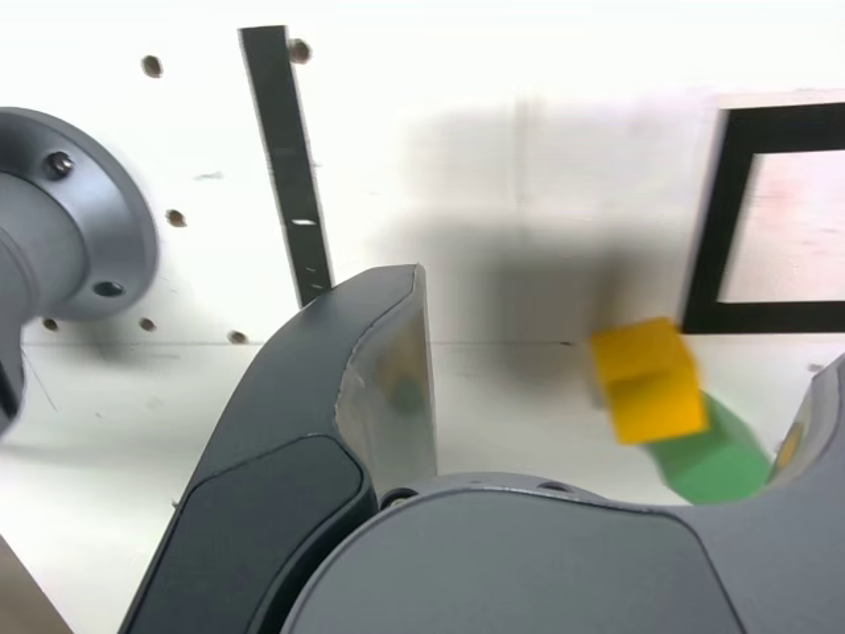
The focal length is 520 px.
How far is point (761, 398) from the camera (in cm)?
27.2
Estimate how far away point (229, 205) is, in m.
0.24
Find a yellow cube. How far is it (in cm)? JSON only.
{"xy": [647, 383], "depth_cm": 23.1}
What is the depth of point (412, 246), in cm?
24.3
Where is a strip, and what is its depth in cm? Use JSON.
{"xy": [288, 173], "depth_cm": 23.1}
